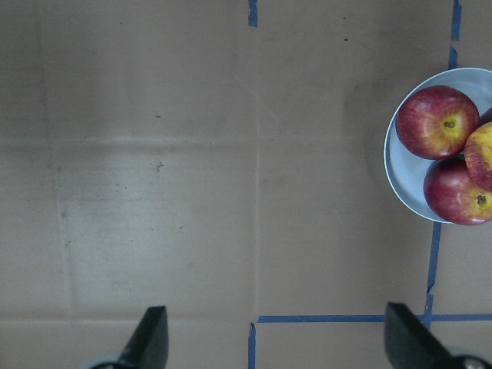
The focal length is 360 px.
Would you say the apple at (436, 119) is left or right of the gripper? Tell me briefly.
Right, I think.
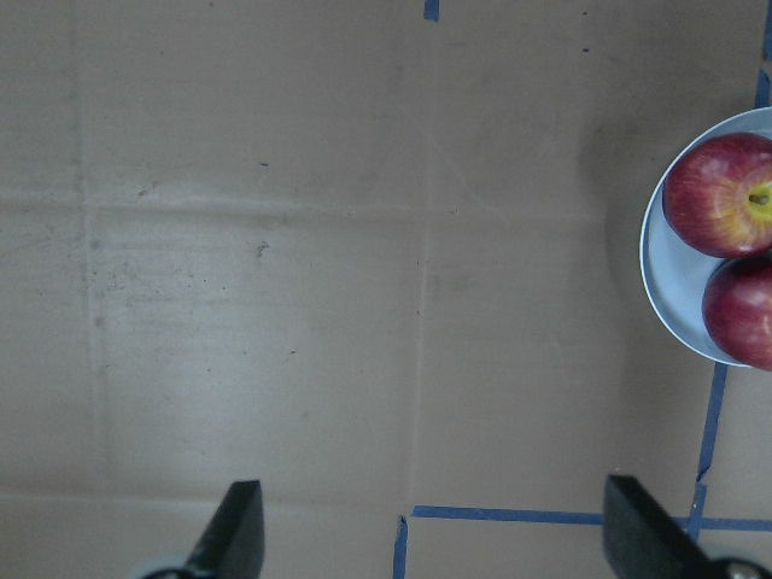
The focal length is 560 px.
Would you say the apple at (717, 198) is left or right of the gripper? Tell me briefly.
Right, I think.
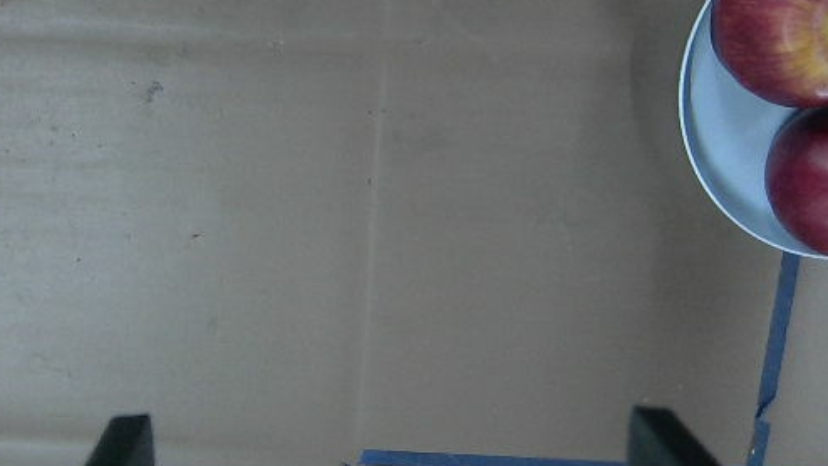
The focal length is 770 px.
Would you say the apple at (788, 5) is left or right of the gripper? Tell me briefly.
Right, I think.
